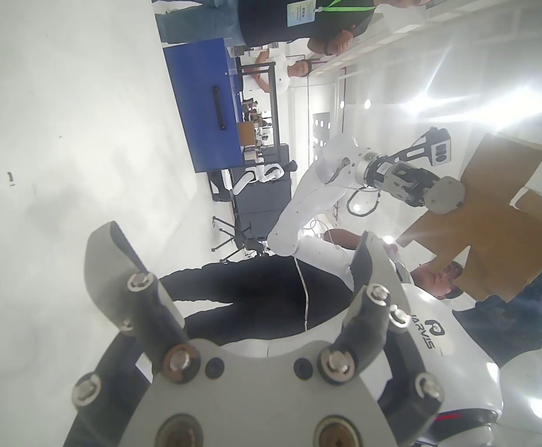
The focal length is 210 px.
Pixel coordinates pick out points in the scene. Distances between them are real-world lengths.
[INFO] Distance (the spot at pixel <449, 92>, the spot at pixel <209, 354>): 6301 mm.
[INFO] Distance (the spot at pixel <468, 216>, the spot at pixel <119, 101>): 566 mm.
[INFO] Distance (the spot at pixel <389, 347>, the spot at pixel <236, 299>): 968 mm.
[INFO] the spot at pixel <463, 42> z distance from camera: 3869 mm.
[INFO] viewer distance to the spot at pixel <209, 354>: 63 mm.
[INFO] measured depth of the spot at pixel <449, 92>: 4247 mm.
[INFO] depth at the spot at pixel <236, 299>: 975 mm.
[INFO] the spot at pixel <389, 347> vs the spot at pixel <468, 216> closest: The spot at pixel <389, 347>.
